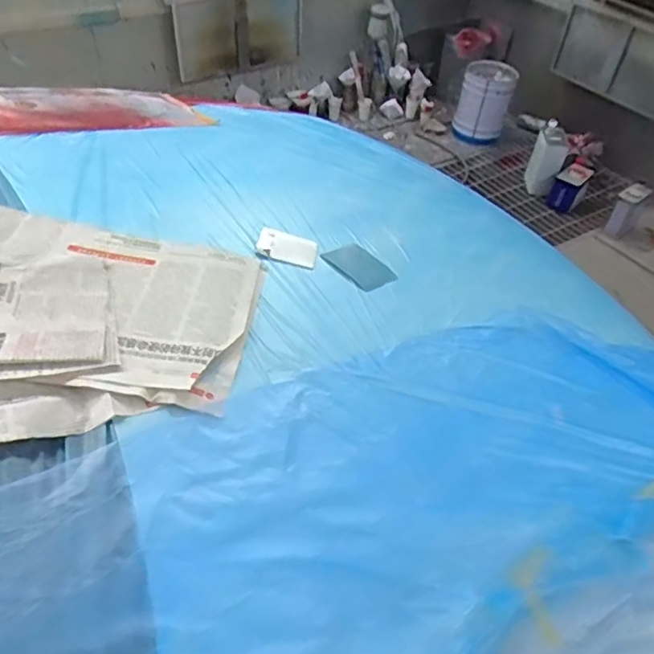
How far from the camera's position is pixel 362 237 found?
0.931 metres

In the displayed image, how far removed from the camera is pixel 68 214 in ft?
2.728

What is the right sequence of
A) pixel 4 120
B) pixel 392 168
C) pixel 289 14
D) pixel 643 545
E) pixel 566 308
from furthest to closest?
pixel 289 14 > pixel 392 168 > pixel 4 120 > pixel 566 308 > pixel 643 545

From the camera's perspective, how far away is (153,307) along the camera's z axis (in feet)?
2.300

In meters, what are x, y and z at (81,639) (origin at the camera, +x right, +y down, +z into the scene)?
(-0.178, 0.227, 0.425)

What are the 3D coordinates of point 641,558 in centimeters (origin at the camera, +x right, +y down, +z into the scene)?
(33.1, 24.4, 61.5)

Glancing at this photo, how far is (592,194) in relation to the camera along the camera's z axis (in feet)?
8.244

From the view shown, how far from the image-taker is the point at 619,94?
2.454 metres

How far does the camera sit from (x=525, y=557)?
572mm

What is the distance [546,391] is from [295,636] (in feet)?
1.550

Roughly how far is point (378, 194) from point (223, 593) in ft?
2.672

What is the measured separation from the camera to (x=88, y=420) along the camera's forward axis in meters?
0.574

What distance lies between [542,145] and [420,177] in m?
1.543

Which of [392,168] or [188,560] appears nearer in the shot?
[188,560]

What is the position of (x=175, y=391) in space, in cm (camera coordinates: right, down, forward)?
(-15.6, 6.7, 60.4)

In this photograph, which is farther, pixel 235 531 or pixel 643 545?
pixel 643 545

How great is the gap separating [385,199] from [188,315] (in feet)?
1.739

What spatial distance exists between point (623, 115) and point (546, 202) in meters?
0.454

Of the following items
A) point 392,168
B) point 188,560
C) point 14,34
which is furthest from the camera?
point 14,34

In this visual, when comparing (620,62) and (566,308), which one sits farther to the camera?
(620,62)

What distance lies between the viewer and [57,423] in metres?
0.565

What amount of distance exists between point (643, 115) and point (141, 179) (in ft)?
7.215

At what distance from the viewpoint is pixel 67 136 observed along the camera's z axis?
3.297ft
